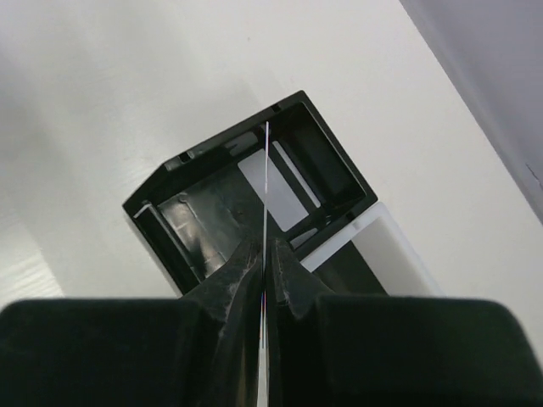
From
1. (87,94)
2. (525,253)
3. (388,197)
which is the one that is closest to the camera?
(87,94)

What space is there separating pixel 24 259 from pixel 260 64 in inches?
11.81

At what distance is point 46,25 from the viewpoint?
0.32 metres

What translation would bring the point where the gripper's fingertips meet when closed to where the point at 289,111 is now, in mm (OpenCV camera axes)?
(21, -98, 145)

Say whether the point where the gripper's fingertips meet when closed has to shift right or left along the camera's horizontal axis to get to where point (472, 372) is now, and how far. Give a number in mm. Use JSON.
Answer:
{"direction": "right", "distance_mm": 20}

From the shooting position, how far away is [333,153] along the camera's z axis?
11.62 inches

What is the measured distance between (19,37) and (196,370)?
1.292ft

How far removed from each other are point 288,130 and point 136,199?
15.8 centimetres

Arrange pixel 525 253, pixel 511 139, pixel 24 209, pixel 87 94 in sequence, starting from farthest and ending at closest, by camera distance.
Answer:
pixel 511 139
pixel 525 253
pixel 87 94
pixel 24 209

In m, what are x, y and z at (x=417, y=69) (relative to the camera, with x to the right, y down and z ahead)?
(0.200, -0.179, 0.448)

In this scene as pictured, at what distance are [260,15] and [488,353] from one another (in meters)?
0.43

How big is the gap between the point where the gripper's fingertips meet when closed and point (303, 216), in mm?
203

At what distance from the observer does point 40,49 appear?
0.31 meters

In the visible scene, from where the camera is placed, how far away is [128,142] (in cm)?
31.6

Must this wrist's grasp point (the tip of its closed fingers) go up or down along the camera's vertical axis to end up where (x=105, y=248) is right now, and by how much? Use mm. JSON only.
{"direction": "down", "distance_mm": 23}

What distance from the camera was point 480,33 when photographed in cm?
44.6

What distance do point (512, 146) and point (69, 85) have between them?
556 mm

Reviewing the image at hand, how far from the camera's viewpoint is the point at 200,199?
32.2cm

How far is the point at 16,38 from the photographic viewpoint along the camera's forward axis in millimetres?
307

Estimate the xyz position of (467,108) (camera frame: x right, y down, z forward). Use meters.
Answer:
(0.275, -0.128, 0.460)

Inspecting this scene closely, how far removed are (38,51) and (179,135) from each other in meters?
0.15

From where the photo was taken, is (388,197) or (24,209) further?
(388,197)

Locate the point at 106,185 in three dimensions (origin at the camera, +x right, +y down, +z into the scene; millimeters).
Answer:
(-149, -14, 302)

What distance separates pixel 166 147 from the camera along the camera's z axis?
32.6 centimetres

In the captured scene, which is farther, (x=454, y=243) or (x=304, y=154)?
(x=454, y=243)

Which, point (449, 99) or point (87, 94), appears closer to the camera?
point (87, 94)

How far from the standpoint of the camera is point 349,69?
414mm
